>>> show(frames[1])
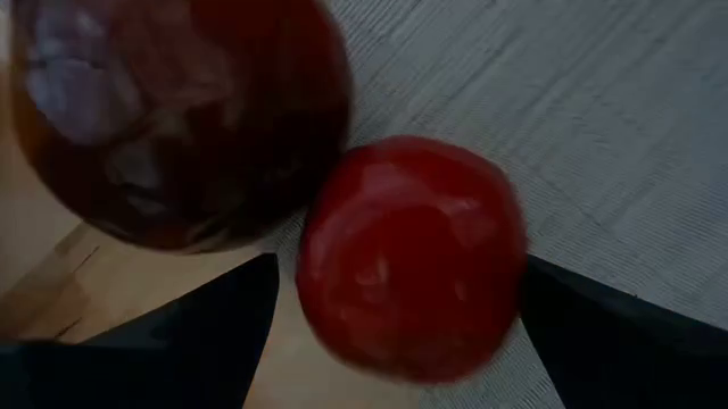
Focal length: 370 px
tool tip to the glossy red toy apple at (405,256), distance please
Around 2.6 centimeters to the glossy red toy apple at (405,256).
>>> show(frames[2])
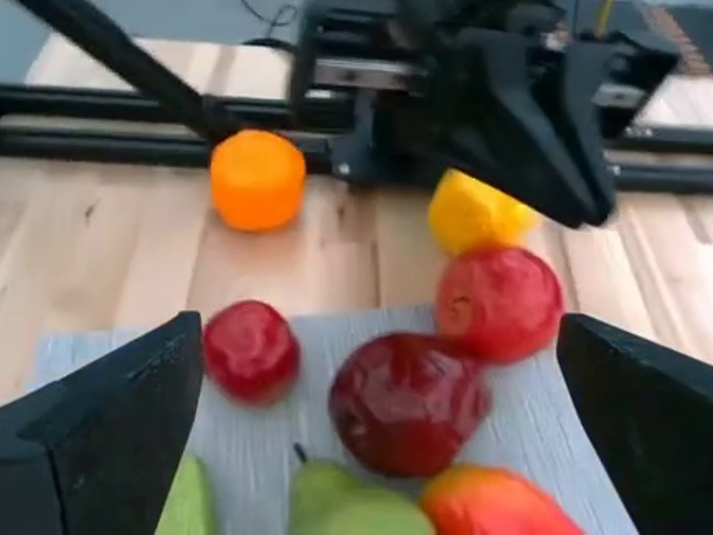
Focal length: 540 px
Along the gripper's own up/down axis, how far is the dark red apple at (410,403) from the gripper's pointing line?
Shift 12.3 centimeters down to line up.
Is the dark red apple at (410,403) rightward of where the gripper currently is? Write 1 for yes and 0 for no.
1
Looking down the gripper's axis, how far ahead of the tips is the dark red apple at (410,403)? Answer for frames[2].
About 13.8 centimeters along the axis.
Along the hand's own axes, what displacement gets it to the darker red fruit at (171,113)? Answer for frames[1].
4.8 centimeters to the left, 4.8 centimeters up and 2.3 centimeters back.
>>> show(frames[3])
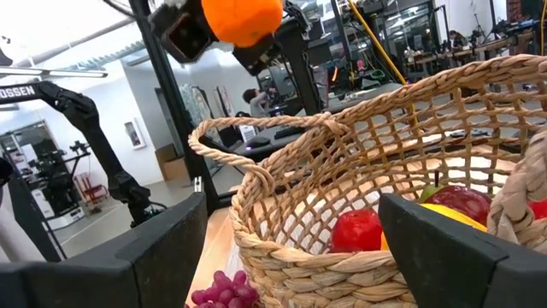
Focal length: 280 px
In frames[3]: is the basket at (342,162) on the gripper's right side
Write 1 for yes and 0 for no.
1
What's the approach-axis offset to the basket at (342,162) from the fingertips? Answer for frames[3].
23.8 centimeters more.
